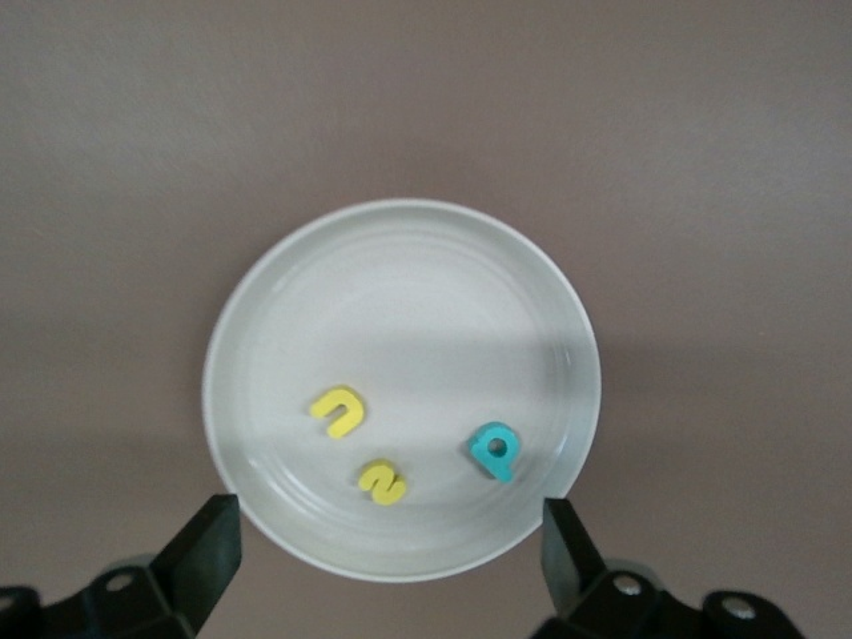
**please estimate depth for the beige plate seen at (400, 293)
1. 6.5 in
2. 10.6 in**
2. 10.6 in

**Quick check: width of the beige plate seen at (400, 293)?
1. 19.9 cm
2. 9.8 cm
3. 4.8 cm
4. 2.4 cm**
1. 19.9 cm

